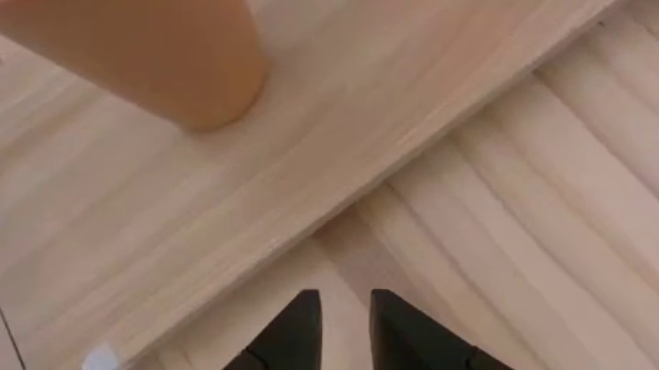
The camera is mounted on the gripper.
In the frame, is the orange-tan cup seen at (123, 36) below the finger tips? No.
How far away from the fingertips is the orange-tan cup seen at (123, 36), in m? About 0.105 m.
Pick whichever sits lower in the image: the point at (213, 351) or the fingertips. The point at (213, 351).
